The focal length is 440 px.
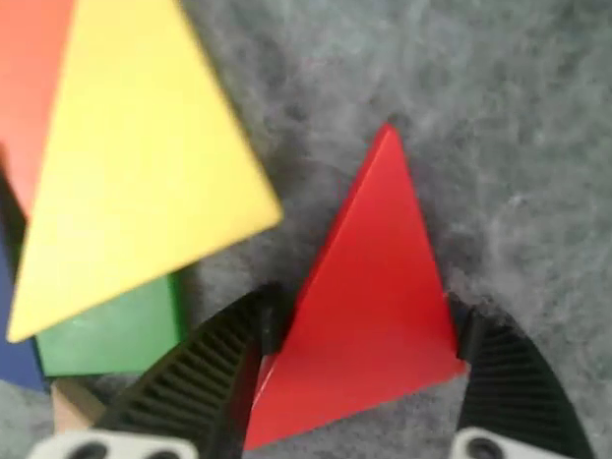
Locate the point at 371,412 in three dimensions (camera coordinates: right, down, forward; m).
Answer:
(0.019, 0.053, 0.128)

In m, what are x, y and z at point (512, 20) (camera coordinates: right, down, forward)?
(0.046, -0.047, 0.098)

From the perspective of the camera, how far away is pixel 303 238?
11.3 cm

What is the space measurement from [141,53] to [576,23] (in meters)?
0.094

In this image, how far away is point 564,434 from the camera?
7.7 centimetres

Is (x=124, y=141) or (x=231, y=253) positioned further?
(x=231, y=253)

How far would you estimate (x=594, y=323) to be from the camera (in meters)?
0.121

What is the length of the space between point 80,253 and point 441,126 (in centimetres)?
8.6

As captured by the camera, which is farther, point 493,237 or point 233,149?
point 493,237

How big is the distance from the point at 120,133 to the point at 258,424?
0.268 ft

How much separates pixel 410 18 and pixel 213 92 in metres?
0.047

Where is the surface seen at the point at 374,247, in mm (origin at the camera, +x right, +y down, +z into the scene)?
(16, 4, 102)

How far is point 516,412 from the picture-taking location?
83mm

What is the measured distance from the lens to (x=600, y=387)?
0.128m

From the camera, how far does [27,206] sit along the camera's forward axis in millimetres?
100

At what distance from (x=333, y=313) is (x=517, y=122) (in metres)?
0.064

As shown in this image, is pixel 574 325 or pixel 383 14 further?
pixel 574 325

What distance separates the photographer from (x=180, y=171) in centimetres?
9.1

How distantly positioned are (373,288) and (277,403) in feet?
0.137

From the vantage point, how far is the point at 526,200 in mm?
110

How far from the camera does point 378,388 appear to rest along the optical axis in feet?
0.387
